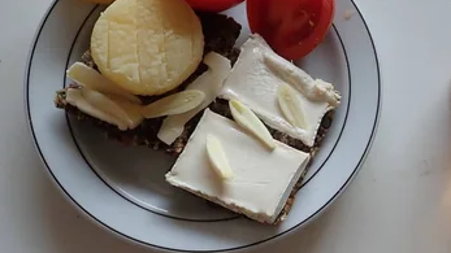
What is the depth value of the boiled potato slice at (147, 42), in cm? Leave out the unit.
53.6
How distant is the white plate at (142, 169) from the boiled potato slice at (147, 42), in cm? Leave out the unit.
7.1
